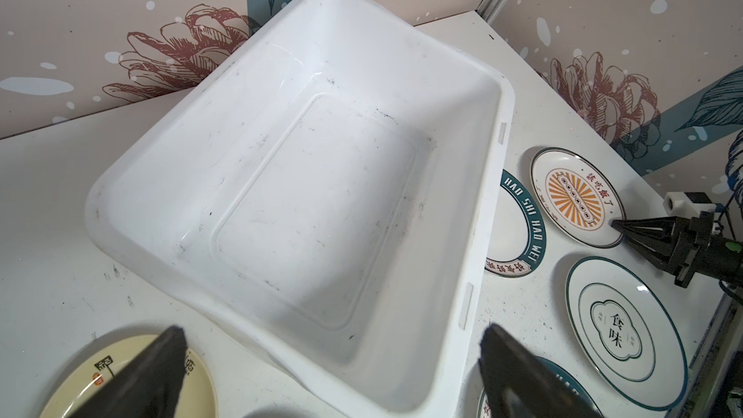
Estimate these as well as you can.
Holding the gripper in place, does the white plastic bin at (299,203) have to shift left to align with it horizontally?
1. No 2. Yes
1.
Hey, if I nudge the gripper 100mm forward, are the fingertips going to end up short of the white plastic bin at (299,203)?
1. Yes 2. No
1.
